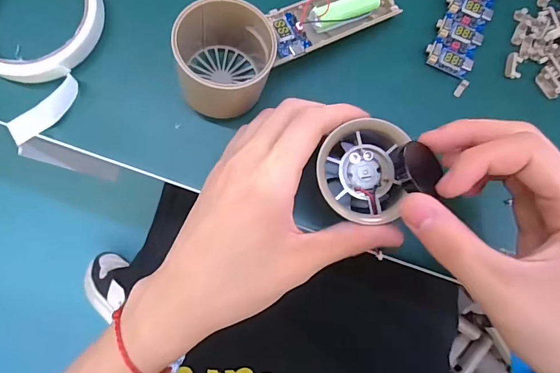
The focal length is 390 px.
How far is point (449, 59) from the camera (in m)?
0.27
